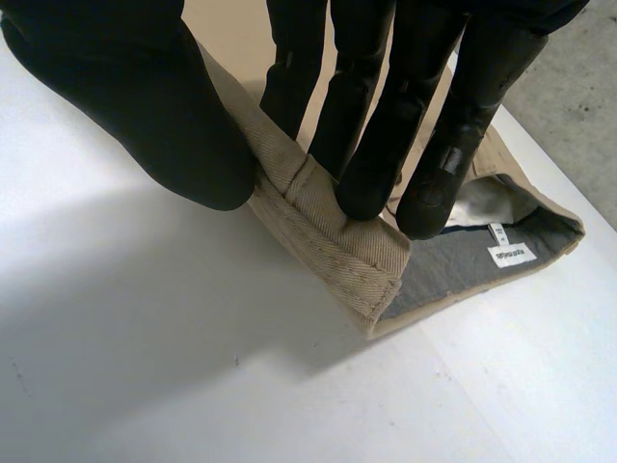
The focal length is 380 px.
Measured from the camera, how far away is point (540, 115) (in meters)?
0.600

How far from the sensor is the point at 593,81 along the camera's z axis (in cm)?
54.7

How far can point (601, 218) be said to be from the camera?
572mm

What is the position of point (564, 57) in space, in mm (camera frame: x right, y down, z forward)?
(387, -255, 562)

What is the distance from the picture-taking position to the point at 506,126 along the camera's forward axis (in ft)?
1.911

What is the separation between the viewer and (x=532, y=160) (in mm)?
564

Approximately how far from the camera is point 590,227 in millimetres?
537

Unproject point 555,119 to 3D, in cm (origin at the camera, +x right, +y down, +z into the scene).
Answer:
(39.2, -17.1, 58.8)

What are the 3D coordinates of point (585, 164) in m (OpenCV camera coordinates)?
(0.431, -0.098, 0.578)

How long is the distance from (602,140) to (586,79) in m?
0.092

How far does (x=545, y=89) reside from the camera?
58.7 cm

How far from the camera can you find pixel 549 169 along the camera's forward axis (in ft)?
1.893

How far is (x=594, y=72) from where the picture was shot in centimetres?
54.5

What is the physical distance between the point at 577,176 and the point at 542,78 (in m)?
0.162
